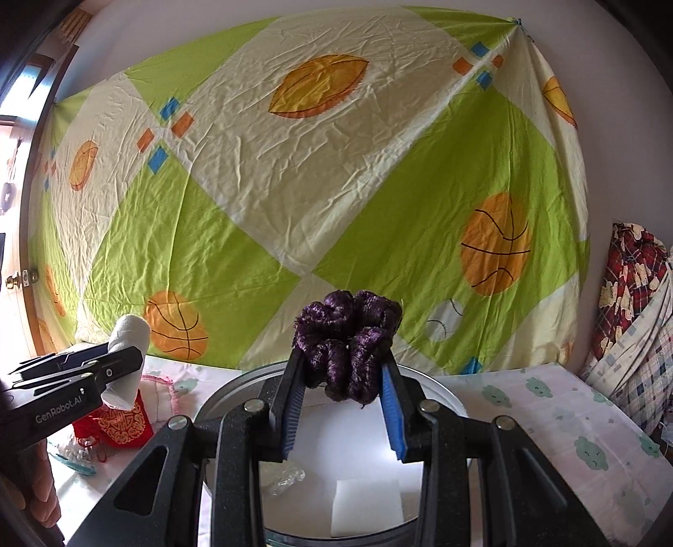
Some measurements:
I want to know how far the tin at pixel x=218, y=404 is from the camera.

0.248m

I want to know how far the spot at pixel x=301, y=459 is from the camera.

0.231m

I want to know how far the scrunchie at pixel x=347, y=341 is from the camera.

0.121m

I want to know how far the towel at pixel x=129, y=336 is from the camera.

0.152m

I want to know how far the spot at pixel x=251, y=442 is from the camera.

0.062m

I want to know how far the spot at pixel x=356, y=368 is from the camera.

0.108m

